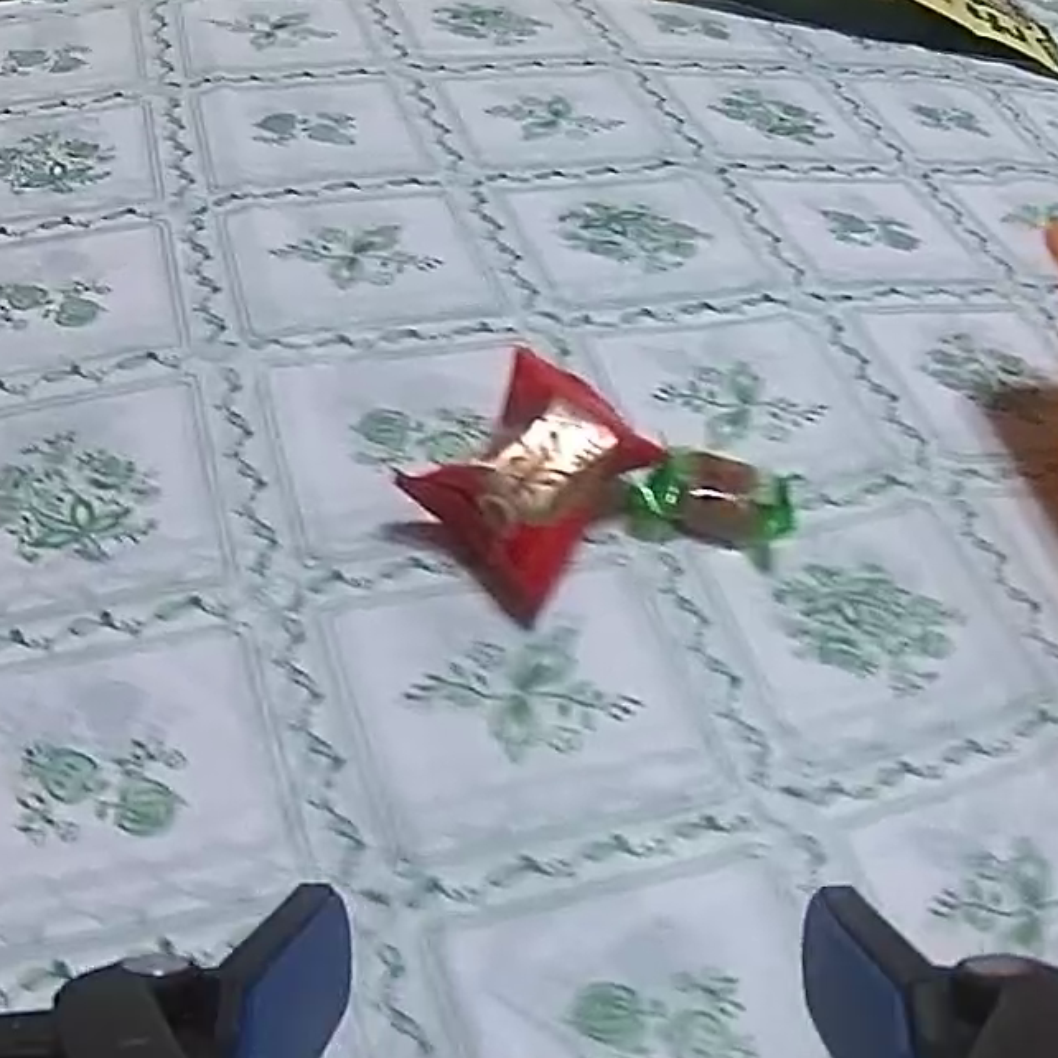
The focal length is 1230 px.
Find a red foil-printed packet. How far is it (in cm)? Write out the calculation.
Pixel: (518, 510)
Edges: (463, 549), (599, 394)
Apparent span = √((599 - 463)² + (549 - 394)²) = 206 px
Actual span ≈ 5.3 cm
Distance from the camera = focal length × actual span / apparent span = 1230 × 5.3 / 206 = 31.6 cm
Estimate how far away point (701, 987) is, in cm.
25.1
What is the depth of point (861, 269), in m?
0.430
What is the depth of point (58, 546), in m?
0.294
